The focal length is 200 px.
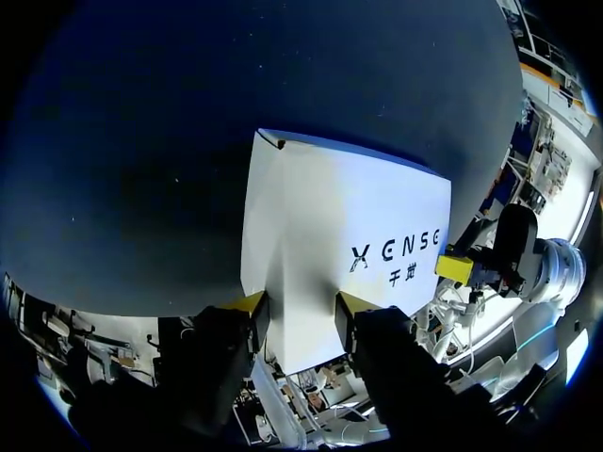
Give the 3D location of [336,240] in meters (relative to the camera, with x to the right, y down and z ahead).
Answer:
(0.017, 0.010, 0.100)

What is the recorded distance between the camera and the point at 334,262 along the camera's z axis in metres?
0.102

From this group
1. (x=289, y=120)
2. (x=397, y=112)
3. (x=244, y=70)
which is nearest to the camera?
(x=244, y=70)

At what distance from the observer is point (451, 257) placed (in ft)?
0.509

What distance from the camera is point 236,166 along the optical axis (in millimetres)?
119

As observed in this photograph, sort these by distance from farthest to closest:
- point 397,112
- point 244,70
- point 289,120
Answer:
point 397,112
point 289,120
point 244,70

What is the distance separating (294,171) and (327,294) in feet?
0.218

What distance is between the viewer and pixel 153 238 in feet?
0.397

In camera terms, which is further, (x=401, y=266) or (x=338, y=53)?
(x=401, y=266)

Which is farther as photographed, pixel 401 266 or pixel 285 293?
pixel 401 266

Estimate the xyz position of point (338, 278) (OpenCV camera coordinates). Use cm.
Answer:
(1.9, 3.1, 10.5)

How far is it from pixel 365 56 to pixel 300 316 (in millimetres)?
172

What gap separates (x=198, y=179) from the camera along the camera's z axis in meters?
0.113

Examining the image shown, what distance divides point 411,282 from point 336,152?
129 millimetres

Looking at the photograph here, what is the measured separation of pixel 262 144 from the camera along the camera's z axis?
9.9 cm

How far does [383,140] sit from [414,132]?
42mm

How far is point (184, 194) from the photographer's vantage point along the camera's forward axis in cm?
11.4

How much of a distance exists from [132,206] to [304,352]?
0.507 ft

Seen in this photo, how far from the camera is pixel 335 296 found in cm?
10.5

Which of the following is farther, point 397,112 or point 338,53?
point 397,112

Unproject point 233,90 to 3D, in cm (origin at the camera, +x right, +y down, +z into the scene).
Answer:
(-3.9, -7.2, 8.8)

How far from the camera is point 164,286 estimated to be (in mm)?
154

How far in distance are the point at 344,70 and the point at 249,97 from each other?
0.213ft
